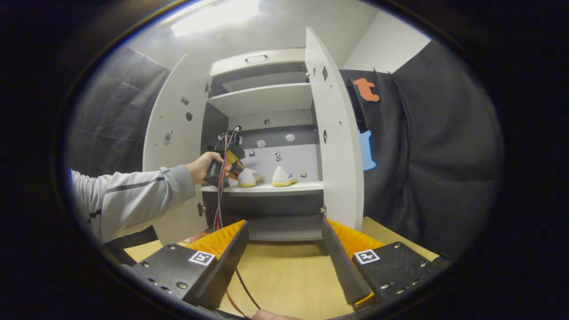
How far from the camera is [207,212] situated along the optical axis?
588 mm

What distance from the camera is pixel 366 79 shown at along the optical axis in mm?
852

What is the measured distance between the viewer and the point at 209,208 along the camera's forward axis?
23.92 inches

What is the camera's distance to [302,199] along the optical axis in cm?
78.3

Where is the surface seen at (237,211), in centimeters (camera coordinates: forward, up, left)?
(78.2, -32.8, 29.1)

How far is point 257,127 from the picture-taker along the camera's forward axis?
78.7 centimetres

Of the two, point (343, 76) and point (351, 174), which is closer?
point (351, 174)

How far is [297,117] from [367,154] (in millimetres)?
546

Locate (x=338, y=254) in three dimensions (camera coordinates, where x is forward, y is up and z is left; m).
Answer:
(0.085, -0.081, -0.042)

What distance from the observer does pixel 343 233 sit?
115mm

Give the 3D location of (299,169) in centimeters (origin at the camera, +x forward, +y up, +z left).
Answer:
(79.1, -3.9, -8.1)

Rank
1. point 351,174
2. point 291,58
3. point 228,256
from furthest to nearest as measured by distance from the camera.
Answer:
point 291,58
point 351,174
point 228,256

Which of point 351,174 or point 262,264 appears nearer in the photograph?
point 351,174

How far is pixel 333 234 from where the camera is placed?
0.372ft

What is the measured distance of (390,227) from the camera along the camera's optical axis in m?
0.817

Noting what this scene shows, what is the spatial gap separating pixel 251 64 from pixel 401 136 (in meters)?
1.117

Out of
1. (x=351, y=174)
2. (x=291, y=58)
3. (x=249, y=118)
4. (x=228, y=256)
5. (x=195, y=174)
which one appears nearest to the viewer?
(x=228, y=256)

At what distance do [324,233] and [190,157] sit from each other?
23.00 inches

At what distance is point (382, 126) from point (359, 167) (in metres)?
0.895

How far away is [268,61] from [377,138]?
2.903 ft

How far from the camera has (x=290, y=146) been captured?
0.792 m

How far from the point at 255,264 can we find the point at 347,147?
56.5cm
